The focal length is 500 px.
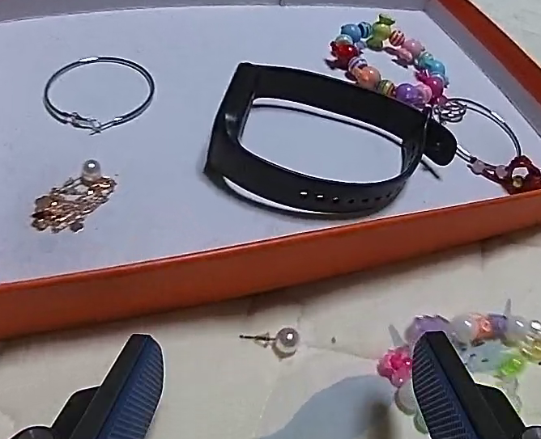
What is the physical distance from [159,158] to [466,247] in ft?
0.41

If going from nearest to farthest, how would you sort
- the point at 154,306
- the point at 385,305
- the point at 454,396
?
the point at 454,396 < the point at 154,306 < the point at 385,305

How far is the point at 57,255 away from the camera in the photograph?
150 millimetres

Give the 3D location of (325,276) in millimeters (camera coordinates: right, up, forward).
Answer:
(18, -18, 160)

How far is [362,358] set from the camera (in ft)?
0.48

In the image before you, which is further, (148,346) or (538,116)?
(538,116)

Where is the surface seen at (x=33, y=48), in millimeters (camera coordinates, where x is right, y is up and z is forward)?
(-117, 84, 215)

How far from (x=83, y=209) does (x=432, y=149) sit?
141mm

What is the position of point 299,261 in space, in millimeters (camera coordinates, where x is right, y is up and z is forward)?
(8, -12, 145)

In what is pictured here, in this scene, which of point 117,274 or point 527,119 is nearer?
point 117,274

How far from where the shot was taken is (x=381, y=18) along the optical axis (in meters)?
0.26

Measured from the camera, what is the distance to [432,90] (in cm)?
23.9

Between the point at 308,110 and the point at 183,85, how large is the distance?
5.8 centimetres

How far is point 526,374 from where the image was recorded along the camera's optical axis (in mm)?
150

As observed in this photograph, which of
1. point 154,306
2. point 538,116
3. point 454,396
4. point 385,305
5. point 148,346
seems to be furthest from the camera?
point 538,116

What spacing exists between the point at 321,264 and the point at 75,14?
194 mm

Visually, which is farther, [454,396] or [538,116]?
[538,116]

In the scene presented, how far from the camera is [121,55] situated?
0.22 meters

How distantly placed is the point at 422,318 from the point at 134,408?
3.98 inches

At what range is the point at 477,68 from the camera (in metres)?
0.28

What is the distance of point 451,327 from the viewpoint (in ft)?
0.50

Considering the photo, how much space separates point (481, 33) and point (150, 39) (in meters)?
0.20

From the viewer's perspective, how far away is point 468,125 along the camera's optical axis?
0.24 metres
